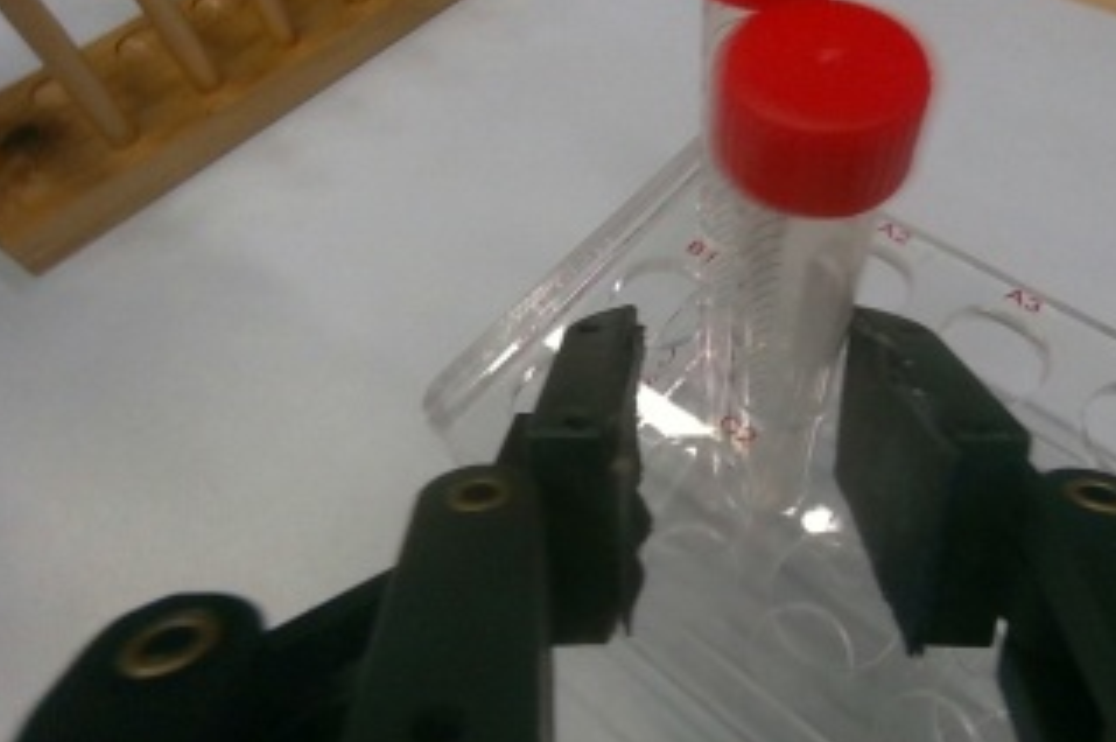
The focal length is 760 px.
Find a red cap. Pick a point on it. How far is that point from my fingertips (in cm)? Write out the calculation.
Where the fingertips would meet: at (726, 389), depth ~ 11.2 cm
Red cap: at (823, 71), depth ~ 7.0 cm
Forward = object depth - fingertip depth = 7.0 - 11.2 = -4.2 cm
Right of the fingertips ~ 0.6 cm
Down from the fingertips ~ -3.3 cm
Distance = sqrt(forward**2 + right**2 + down**2) = sqrt((-4.2)**2 + 0.6**2 + (-3.3)**2) = 5.4 cm
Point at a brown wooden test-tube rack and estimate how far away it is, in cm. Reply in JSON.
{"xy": [54, 155], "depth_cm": 22.9}
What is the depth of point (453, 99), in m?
0.261
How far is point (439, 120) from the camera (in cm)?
25.6
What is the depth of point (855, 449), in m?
0.096
